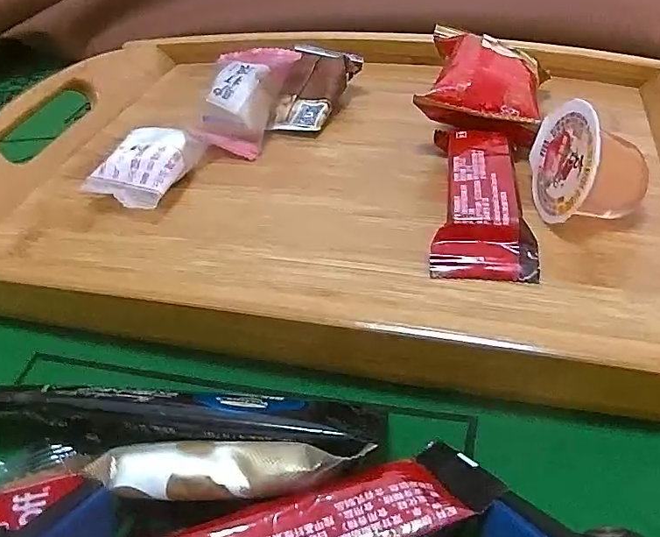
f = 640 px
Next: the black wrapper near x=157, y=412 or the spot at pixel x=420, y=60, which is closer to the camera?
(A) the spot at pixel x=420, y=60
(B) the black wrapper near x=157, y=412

B

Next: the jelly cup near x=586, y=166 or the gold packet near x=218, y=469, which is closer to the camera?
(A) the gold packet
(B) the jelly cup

A

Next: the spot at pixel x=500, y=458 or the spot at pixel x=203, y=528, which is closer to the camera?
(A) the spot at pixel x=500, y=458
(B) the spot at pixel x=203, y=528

B

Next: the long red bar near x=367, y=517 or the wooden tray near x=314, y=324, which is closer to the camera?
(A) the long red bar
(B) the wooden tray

A

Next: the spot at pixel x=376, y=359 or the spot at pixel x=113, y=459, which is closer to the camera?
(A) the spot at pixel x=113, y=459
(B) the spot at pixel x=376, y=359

A

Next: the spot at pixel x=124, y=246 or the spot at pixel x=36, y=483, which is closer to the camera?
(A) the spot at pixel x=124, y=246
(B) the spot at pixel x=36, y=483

B

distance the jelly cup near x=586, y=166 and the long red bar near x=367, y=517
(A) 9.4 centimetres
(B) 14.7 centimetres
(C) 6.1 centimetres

B

